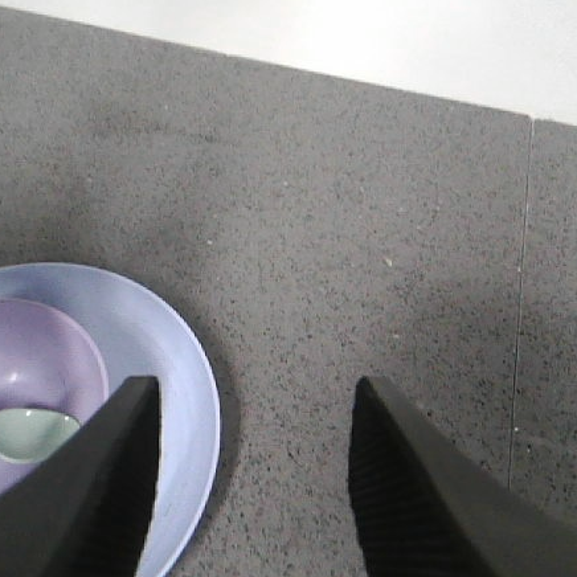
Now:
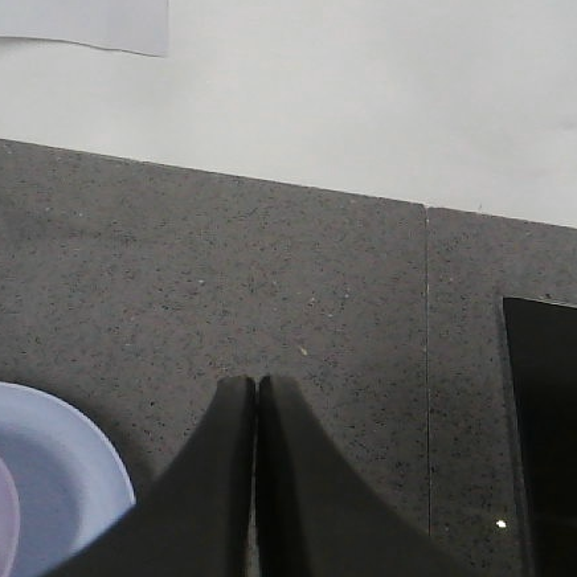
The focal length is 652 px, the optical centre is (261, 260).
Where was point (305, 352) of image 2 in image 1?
[390, 263]
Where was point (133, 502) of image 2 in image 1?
[214, 394]
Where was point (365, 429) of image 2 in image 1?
[449, 344]
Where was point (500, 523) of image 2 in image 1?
out of view
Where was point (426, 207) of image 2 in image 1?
[533, 118]
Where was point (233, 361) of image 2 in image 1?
[315, 267]
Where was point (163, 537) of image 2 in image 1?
on the gripper
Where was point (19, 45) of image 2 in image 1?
out of view
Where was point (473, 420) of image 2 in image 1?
[565, 345]
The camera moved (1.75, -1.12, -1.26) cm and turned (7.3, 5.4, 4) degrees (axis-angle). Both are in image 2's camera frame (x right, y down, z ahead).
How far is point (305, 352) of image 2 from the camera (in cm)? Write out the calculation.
Match in image 1: (390, 263)
Lens distortion: small
Without the rotation = (390, 263) rotated by (-7.3, -5.4, -4) degrees = (331, 339)
Shift in x = 331 − 305 = 26 px
Pixels from centre = 331 − 261 = 70 px
Depth = (focal length × move right − pixels from centre × move ahead) ÷ shift = (652 × 1.75 − 70 × (-1.26)) ÷ 26 = (1141 − (-88.2)) ÷ 26 = 1229.2 ÷ 26 = 47.3 cm
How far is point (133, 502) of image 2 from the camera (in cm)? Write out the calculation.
Match in image 1: (214, 394)
Lens distortion: small
Without the rotation = (214, 394) rotated by (-7.3, -5.4, -4) degrees = (162, 491)
Shift in x = 162 − 133 = 29 px
Pixels from centre = 162 − 261 = -99 px
Depth = (focal length × move right − pixels from centre × move ahead) ÷ shift = (652 × 1.75 − (-99) × (-1.26)) ÷ 29 = (1141 − 124.74) ÷ 29 = 1016.26 ÷ 29 = 35.0 cm
